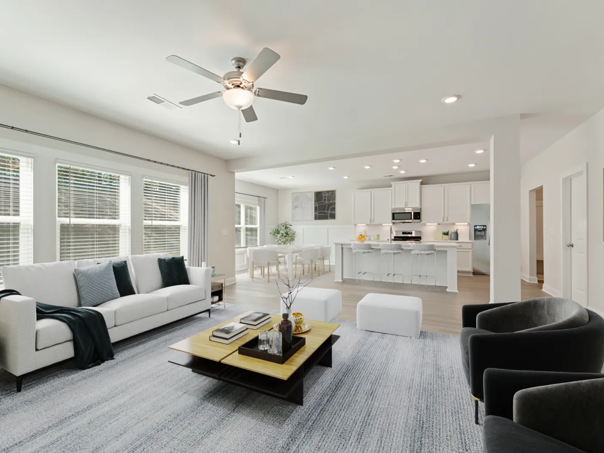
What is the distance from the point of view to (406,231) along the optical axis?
898cm

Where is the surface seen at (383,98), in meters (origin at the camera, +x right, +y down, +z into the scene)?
(0.95, -1.51, 3.51)

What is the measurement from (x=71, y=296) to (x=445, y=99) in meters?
4.71

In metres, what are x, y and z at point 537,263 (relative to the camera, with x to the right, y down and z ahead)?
(6.85, 1.09, 8.88)

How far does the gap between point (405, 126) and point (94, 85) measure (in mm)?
4012

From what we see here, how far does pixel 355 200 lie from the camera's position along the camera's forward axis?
31.3ft

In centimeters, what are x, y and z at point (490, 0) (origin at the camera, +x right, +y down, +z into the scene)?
(125, -150, 202)

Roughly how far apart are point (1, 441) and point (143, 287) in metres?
2.16

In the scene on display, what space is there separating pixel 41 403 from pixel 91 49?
2.81 m

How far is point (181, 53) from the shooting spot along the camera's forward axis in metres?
2.54

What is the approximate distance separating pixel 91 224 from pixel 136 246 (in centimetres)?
72

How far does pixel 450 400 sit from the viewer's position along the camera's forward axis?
2169mm

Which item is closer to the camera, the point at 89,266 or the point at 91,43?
the point at 91,43

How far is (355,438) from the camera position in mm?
1754

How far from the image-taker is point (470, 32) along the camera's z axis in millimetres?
2339

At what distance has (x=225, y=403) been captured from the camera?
6.80ft

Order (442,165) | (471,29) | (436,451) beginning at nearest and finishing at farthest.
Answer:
1. (436,451)
2. (471,29)
3. (442,165)

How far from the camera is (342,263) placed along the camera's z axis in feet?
23.2

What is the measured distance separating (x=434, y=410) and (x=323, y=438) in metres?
0.83

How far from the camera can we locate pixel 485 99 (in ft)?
11.6

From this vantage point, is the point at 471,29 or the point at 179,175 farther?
the point at 179,175

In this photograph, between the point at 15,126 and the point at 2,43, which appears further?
the point at 15,126

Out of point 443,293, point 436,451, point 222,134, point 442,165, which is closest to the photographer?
point 436,451
